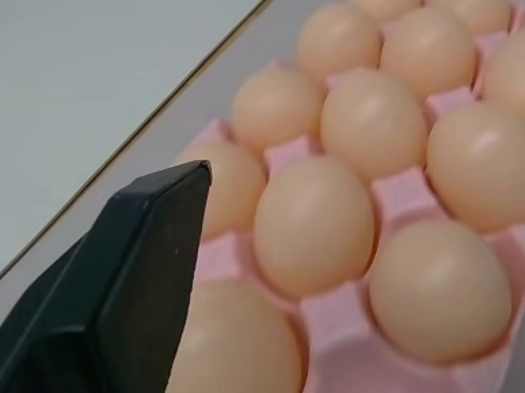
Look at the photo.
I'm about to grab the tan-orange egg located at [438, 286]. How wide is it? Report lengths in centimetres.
roughly 3.6 centimeters
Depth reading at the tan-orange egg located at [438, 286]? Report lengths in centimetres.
roughly 13.3 centimeters
